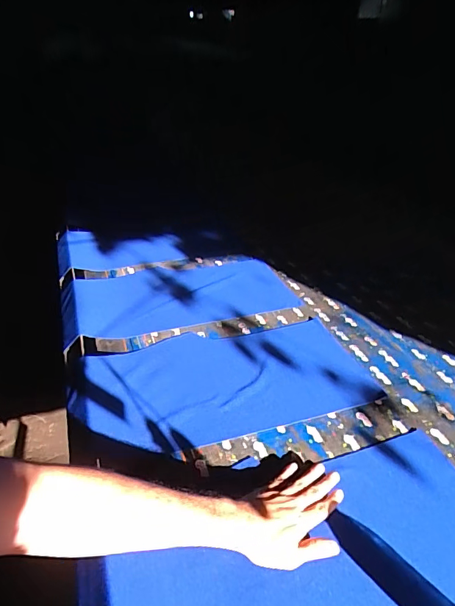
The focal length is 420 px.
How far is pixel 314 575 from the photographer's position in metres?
0.537

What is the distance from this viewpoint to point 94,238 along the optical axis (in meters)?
1.478

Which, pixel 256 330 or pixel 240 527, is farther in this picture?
pixel 256 330

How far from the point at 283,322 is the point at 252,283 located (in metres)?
0.194

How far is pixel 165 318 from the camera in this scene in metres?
1.026

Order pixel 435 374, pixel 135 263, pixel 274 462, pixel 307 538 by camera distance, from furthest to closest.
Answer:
pixel 135 263, pixel 435 374, pixel 274 462, pixel 307 538

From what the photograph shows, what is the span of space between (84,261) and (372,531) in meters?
1.095

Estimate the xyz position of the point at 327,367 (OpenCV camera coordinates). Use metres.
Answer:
(0.209, 0.136, 0.881)

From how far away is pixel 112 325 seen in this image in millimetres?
990

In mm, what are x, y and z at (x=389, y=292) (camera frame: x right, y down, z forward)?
(481, -32, 1251)

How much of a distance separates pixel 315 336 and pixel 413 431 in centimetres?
30.9

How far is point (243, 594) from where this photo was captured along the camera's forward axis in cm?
51.9

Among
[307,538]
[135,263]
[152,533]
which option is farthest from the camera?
[135,263]

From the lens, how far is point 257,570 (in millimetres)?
541

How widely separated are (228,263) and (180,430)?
2.288 ft

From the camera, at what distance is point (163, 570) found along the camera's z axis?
1.714 ft

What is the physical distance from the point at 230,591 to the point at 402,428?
0.417m

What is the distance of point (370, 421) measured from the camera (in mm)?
772

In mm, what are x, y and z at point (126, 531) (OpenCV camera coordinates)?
(-114, 257, 474)

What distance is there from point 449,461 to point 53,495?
61.2cm

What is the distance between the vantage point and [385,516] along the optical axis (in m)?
0.608

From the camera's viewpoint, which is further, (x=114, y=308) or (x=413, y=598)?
(x=114, y=308)

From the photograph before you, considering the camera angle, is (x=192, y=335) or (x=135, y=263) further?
(x=135, y=263)
